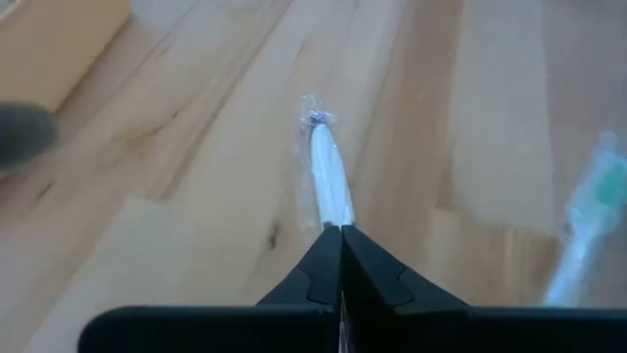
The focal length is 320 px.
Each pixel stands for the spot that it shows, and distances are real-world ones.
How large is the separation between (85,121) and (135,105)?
0.085ft

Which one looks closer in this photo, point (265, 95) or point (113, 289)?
point (113, 289)

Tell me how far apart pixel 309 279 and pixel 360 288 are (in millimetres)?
18

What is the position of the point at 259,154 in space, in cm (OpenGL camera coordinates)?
(-2.5, 1.1, -14.1)

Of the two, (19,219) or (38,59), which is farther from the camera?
(38,59)

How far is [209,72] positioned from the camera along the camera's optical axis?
6.71 inches

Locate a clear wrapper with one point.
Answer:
[328, 176]

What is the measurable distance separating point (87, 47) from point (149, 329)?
0.733 feet

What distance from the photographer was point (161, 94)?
0.17m

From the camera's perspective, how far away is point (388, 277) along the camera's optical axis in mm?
69

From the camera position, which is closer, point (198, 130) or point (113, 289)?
point (113, 289)

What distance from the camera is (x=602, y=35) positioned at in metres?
0.16

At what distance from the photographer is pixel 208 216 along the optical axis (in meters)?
0.13

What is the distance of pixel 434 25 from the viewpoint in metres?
0.18

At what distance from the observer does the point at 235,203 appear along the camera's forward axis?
130 millimetres

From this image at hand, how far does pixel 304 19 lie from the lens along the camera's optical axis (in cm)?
18.7

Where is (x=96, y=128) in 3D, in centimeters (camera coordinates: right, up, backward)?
(-11.0, 2.5, -15.7)
